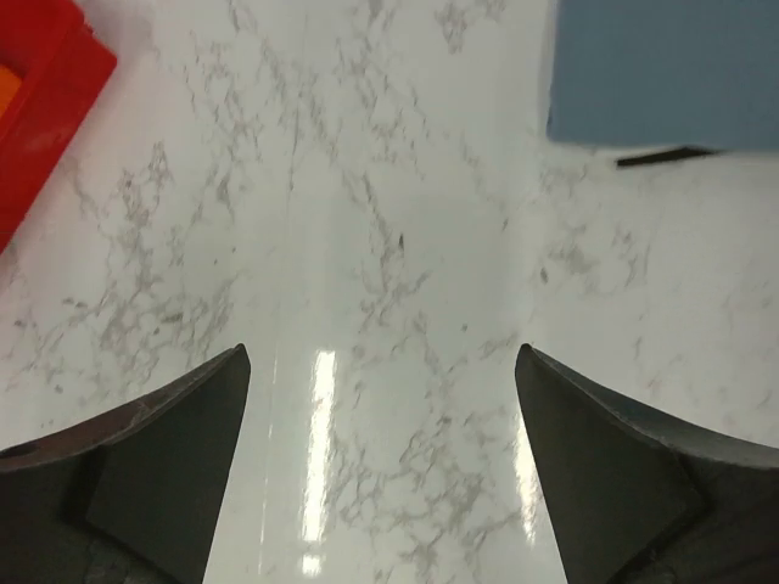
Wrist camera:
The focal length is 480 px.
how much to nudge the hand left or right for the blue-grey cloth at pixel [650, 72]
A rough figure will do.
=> Estimate: 21 cm right.
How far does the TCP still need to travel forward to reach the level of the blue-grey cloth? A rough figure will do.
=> 29 cm along the approach axis.
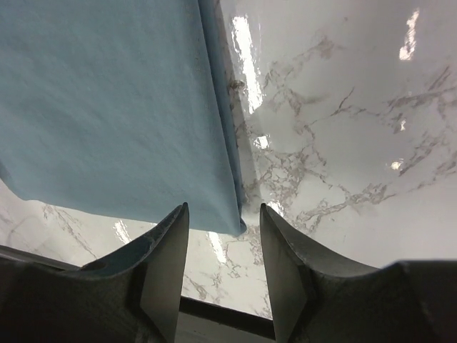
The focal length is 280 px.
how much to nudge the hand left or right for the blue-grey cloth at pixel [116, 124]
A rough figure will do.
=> Estimate: 7 cm left.
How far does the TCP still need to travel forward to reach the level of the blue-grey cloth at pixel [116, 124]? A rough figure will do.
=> 6 cm along the approach axis.
